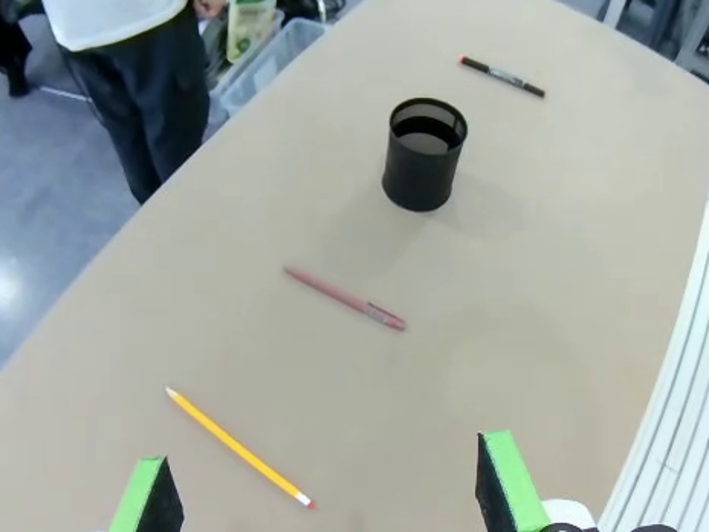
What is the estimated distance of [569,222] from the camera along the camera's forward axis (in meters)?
0.636

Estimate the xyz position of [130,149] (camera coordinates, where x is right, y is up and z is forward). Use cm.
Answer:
(-58.6, 31.7, 136.6)

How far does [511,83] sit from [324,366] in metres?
0.490

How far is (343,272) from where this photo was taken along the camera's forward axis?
1.936 ft

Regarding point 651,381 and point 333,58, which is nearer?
point 651,381

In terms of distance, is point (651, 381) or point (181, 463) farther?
point (651, 381)

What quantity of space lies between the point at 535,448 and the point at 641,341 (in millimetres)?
182

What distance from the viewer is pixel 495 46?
0.790 meters

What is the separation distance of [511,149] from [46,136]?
6.264 feet

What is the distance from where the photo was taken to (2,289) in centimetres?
159.6

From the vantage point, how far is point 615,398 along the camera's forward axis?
531mm

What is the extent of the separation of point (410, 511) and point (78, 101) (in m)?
2.142

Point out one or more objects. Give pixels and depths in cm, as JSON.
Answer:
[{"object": "yellow pen", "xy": [237, 448], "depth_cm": 48.8}, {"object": "holder", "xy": [424, 155], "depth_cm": 54.8}, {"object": "red-brown pen", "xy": [346, 298], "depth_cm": 57.1}]

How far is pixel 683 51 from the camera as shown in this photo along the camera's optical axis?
6.825ft

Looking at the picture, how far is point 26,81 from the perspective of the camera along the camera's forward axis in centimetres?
204.4

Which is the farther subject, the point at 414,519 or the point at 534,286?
the point at 534,286

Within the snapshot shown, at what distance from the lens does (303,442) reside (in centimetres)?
49.9

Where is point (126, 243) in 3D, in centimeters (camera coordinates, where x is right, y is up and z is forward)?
(-26.1, 2.8, 59.9)
